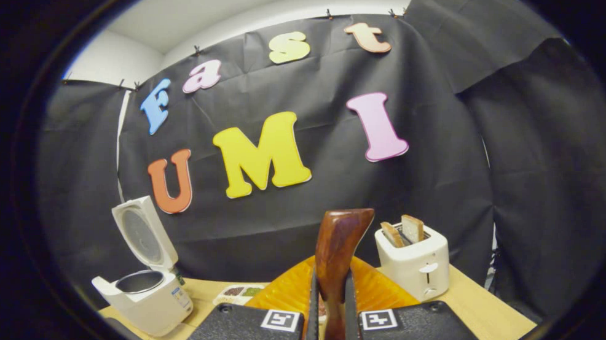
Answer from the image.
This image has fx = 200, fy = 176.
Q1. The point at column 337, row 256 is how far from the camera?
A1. 96 mm

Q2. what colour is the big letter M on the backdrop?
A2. yellow

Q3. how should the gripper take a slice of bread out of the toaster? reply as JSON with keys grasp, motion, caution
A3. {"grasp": "pinch the exposed top of one slice lightly across its flat faces", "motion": "lift straight up until it clears the slot", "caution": "don't squeeze hard or the bread may crumble, and avoid bumping the toaster"}

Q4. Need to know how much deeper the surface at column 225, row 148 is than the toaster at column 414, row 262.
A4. 503 mm

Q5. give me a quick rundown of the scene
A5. A gripper with square black-and-white markers on its fingers is holding a brown wooden piece over a light wood table. A white appliance with its lid open is on the left, and a toaster with bread in it is on the right. Black cloth hangs behind, with big colourful letters spelling "Fast UMI".

